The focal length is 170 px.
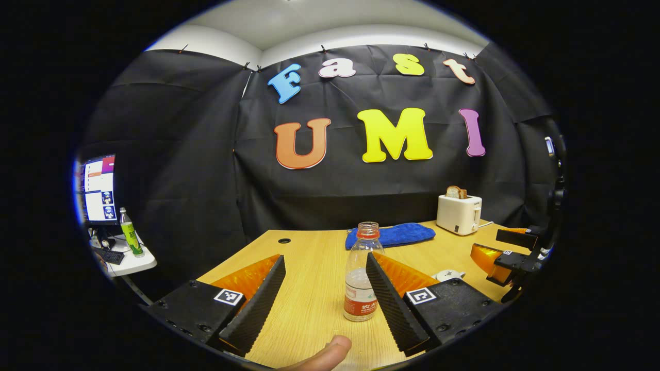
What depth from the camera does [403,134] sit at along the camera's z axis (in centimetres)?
65.2

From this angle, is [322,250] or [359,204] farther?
[359,204]

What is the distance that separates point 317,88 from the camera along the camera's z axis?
74.3cm

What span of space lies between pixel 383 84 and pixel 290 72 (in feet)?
1.920

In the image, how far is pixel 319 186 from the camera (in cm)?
71.5

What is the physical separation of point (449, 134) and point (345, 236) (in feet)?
2.442

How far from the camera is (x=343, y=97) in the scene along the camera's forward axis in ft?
2.320

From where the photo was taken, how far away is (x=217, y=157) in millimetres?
651

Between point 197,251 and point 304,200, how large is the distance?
592 mm

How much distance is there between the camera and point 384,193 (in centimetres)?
66.9

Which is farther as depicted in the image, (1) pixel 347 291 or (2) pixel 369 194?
(2) pixel 369 194

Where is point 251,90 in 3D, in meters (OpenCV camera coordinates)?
(-0.488, -0.702, 0.785)

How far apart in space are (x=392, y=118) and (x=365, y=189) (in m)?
0.400

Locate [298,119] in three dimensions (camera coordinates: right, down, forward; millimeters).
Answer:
(-152, -394, 756)

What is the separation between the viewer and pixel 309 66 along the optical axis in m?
0.757

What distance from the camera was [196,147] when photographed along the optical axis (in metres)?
0.548

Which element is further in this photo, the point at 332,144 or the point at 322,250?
the point at 332,144

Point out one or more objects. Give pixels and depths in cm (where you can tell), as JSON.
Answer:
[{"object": "monitor", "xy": [98, 188]}, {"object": "teapot", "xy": [446, 275]}, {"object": "wooden table", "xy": [309, 258], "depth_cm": 45.6}, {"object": "green bottle", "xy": [131, 239]}, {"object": "clear water bottle", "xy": [361, 281]}]
